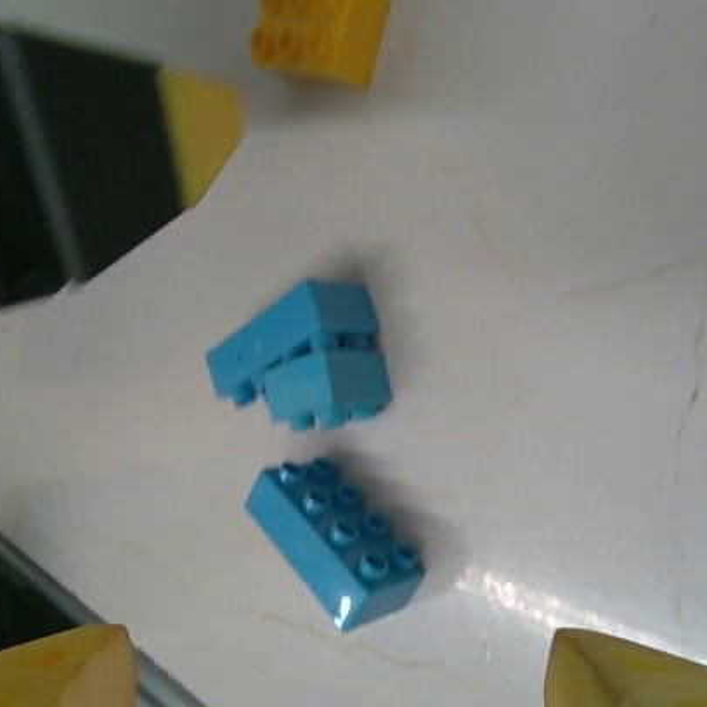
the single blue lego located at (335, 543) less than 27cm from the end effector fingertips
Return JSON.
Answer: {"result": true}
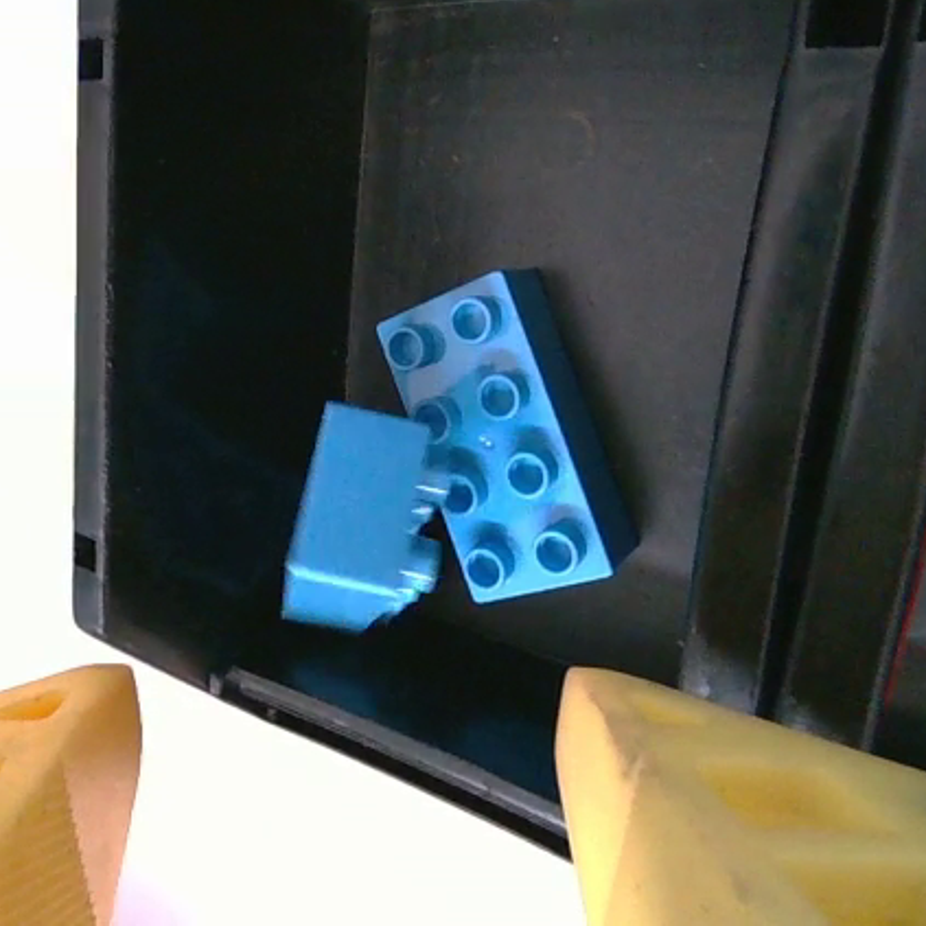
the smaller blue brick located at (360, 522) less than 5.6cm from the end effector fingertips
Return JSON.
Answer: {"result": false}
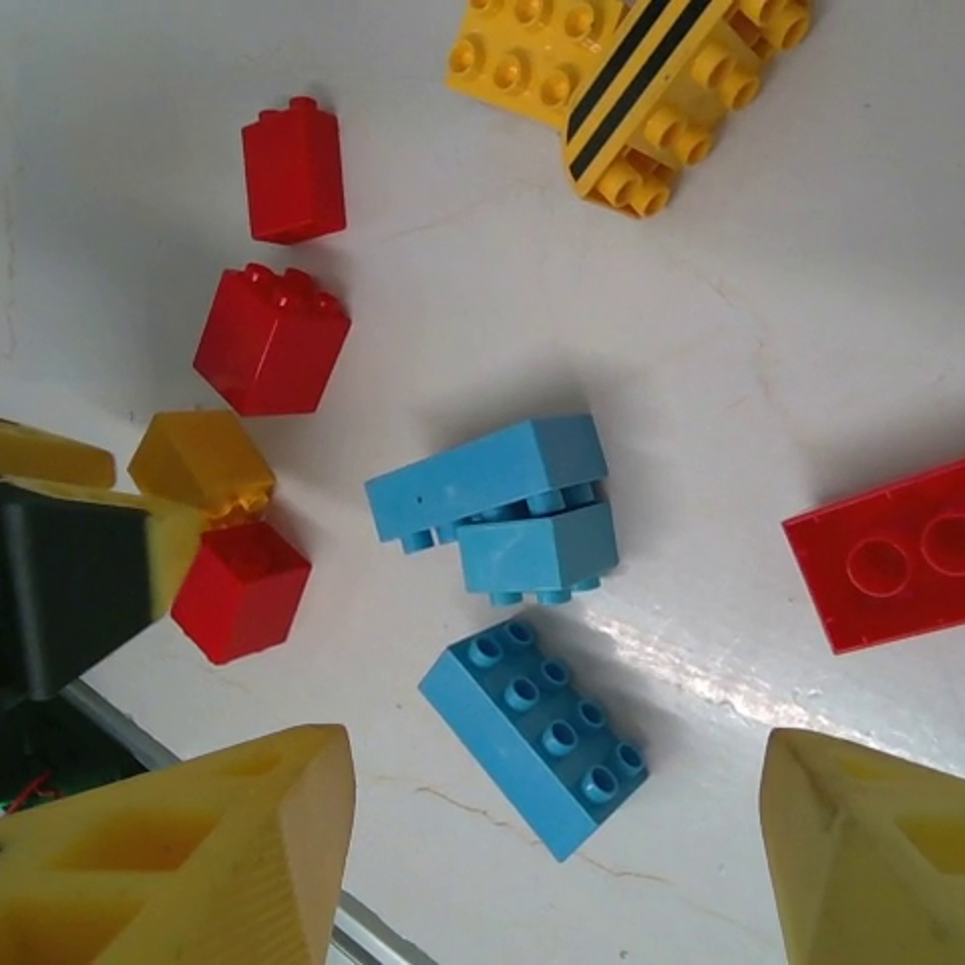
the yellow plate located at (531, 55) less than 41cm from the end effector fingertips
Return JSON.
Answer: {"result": true}
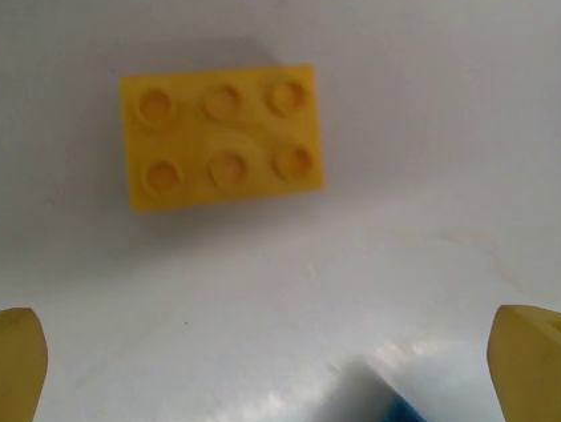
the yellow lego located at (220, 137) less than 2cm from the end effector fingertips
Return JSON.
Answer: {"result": false}
